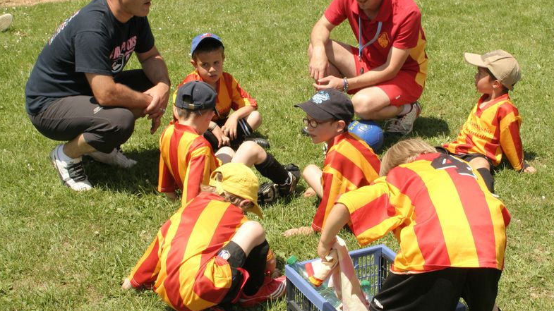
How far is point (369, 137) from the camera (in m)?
6.078
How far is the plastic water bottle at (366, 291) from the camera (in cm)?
402.7
